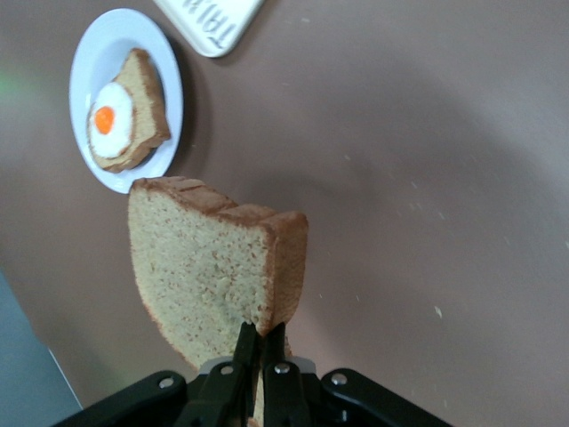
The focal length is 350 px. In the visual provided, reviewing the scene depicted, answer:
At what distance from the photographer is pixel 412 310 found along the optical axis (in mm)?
313

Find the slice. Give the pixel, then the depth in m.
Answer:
(213, 276), 0.167 m

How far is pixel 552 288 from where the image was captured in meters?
0.256

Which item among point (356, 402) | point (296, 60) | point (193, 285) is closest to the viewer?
point (356, 402)

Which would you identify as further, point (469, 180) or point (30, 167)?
point (30, 167)

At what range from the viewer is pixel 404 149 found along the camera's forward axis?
29.5 centimetres

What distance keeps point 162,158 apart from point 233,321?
295 millimetres

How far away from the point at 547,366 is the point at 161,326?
29.1 centimetres

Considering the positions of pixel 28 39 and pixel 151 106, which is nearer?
pixel 151 106

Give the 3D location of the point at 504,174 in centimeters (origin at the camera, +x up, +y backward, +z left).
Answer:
(3.1, -26.0, -16.6)

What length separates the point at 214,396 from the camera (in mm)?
100

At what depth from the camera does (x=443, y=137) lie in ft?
0.912

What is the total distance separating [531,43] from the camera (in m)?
0.240

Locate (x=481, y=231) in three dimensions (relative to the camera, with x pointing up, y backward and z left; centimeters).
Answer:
(-1.3, -27.4, -15.6)

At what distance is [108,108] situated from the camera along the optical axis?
1.379 ft

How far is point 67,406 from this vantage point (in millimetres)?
730

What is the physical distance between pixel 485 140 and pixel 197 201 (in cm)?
22.4

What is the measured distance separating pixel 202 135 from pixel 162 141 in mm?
46
